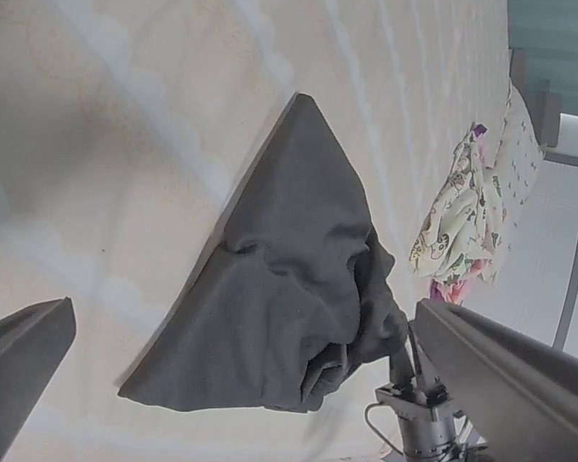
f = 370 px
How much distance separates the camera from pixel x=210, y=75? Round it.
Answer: 16 cm.
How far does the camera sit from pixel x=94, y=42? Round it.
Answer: 11 cm.
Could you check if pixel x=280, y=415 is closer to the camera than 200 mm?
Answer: No.
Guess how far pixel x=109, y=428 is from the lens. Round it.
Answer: 19 cm.
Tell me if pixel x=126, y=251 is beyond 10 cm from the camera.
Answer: Yes.
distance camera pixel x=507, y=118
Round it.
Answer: 133 cm.
